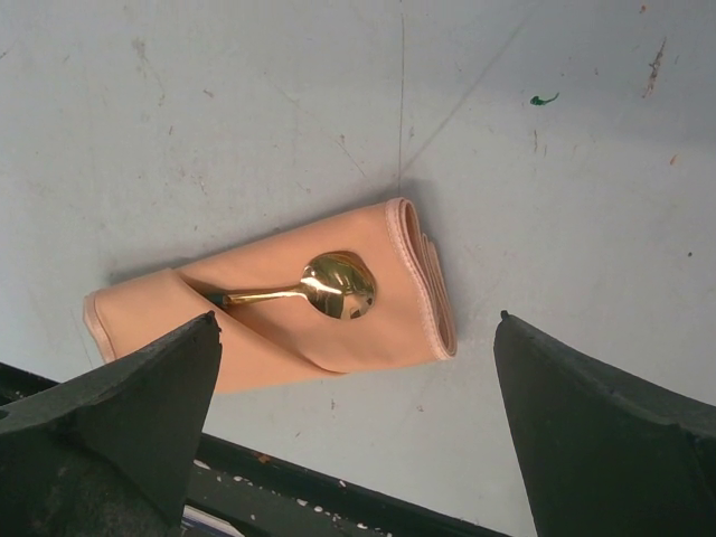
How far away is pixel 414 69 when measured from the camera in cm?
24.2

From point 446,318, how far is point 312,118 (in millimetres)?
133

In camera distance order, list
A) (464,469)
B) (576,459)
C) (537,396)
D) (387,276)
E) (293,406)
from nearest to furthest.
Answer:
(576,459) < (537,396) < (387,276) < (464,469) < (293,406)

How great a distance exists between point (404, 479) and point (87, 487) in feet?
0.865

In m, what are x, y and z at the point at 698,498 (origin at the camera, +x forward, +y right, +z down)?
(0.060, 0.043, 0.029)

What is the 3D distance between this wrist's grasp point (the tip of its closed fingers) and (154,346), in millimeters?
59

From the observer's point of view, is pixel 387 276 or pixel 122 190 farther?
pixel 122 190

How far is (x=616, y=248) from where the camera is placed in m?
0.230

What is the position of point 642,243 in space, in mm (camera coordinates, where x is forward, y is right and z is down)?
(226, 134, -12)

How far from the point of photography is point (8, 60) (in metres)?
0.338

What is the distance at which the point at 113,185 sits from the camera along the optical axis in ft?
1.091

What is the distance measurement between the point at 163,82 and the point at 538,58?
8.57 inches

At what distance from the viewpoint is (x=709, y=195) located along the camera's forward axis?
0.211 m

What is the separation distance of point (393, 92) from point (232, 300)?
158mm

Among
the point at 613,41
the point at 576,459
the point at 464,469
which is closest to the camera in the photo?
the point at 576,459

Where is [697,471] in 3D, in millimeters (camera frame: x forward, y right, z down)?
(60, 43, 26)

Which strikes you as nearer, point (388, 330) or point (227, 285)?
point (388, 330)

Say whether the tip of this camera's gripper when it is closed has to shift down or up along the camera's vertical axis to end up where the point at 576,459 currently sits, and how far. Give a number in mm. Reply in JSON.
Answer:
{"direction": "down", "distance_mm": 20}

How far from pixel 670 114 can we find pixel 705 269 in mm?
72

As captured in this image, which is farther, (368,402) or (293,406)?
(293,406)

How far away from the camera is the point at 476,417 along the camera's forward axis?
28.0 centimetres

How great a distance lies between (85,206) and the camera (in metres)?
0.347

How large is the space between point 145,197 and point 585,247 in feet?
0.895

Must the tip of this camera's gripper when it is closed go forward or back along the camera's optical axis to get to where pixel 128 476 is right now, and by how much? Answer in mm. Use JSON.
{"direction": "back", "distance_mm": 59}

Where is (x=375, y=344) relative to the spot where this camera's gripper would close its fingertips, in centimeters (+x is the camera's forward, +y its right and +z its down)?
(12.4, 1.0, 2.6)

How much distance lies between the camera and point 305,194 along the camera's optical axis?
28.1cm

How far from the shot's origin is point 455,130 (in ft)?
0.795
